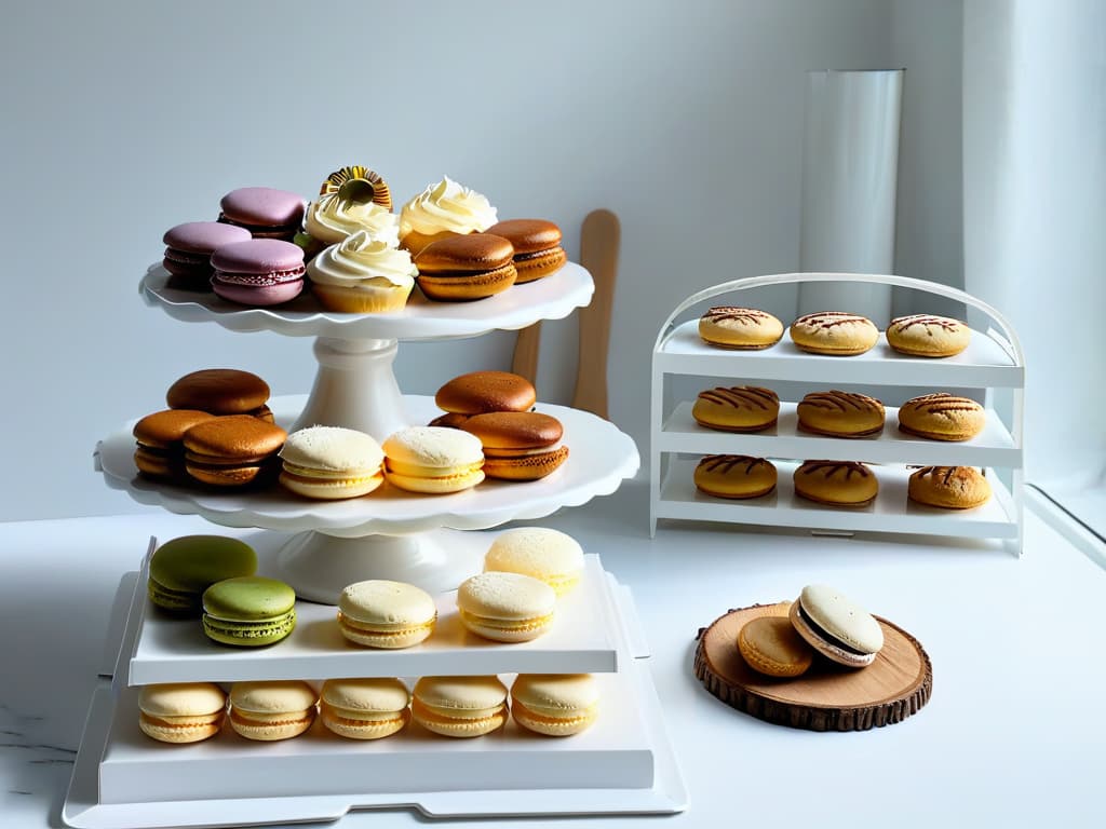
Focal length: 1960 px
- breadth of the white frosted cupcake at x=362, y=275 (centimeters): 4.9
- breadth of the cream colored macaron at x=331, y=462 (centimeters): 4.7
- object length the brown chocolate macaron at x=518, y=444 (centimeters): 5.2
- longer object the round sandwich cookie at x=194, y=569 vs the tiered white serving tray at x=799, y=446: tiered white serving tray
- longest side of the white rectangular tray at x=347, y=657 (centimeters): 22.4
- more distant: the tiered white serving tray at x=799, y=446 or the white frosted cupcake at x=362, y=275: tiered white serving tray
